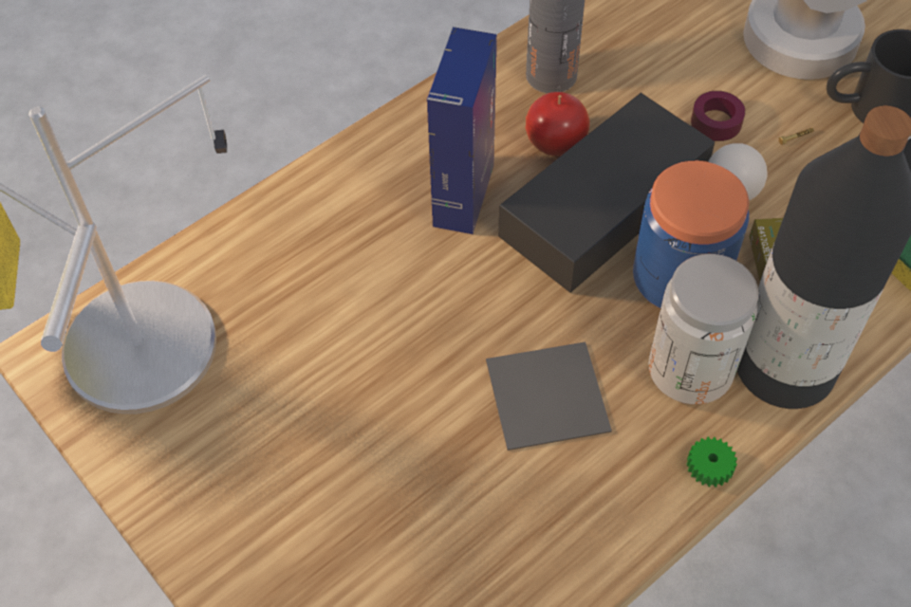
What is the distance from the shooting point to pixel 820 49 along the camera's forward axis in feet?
3.957

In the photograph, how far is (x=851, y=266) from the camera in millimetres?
843

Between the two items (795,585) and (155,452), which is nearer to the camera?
(155,452)

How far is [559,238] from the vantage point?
1.059m

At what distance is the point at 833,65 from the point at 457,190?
0.433 meters

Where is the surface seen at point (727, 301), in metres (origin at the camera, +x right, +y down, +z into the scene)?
(0.212, -0.002, 0.925)

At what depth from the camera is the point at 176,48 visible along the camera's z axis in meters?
2.319

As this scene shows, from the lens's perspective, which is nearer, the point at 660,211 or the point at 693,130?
the point at 660,211

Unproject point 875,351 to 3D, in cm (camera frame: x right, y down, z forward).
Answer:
(37.0, 4.2, 104.8)

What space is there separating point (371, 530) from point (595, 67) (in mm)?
558

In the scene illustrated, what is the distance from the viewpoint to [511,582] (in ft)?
3.064

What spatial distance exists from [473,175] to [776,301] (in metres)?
0.290

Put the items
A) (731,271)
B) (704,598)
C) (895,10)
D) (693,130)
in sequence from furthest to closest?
(704,598) > (895,10) > (693,130) > (731,271)

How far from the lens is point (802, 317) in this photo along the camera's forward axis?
0.909 m

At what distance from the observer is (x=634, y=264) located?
3.549 feet

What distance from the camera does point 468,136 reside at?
1.010 m

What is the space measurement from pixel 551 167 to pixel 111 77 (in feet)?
4.676
